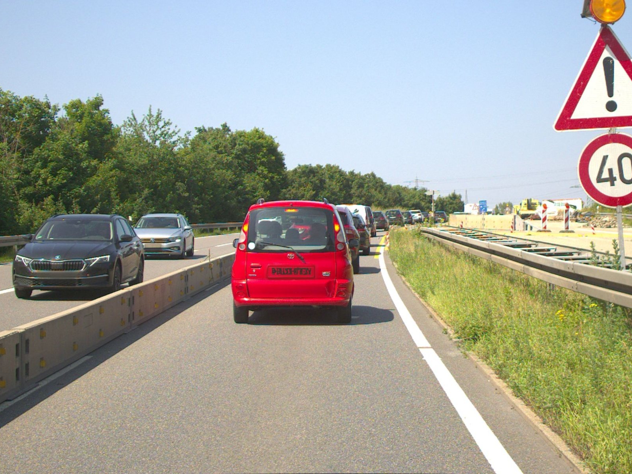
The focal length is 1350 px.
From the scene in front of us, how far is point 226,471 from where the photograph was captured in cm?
809

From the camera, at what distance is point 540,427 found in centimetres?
948

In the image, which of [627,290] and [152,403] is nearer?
[152,403]

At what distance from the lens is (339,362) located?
13845 mm

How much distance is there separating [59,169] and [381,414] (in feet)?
183

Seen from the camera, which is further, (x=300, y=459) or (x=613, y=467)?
(x=300, y=459)

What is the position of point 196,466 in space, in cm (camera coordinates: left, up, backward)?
(71, -137, -814)

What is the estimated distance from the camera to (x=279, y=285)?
17743 mm

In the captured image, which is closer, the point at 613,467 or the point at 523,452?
the point at 613,467

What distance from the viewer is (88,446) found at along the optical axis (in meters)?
8.84

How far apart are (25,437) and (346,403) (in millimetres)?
2894

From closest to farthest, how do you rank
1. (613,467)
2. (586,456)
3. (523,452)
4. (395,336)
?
(613,467) → (586,456) → (523,452) → (395,336)

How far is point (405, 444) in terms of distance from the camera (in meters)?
8.91

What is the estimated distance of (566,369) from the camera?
1110 cm

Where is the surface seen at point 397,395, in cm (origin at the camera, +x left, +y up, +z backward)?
(-67, -131, -1122)

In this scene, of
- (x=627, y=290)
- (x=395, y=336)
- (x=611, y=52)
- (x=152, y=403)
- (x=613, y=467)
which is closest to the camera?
(x=613, y=467)

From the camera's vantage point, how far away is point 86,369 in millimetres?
13104

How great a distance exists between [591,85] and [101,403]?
18.6 feet

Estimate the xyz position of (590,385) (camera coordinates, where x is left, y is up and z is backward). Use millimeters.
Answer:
(-2014, -1080, -9898)

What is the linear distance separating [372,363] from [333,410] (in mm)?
3199

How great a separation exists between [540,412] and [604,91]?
4.35 metres

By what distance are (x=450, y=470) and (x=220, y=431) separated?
2.01 metres

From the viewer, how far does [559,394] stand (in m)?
9.80
